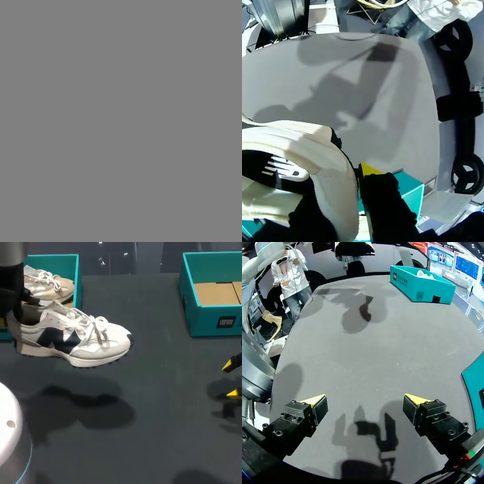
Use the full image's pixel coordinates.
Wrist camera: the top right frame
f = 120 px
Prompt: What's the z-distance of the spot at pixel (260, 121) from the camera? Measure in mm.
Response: It's roughly 295 mm from the lens.

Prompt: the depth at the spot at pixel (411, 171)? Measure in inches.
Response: The spot at pixel (411, 171) sits about 18.6 in away.

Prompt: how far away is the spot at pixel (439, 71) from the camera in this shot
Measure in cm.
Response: About 165.1 cm.

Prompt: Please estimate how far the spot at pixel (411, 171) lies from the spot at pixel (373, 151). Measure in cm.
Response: ~22.9 cm

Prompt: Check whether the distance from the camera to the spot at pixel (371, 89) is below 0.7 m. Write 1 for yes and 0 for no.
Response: 1

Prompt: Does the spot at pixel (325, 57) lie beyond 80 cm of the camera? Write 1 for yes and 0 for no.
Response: 0

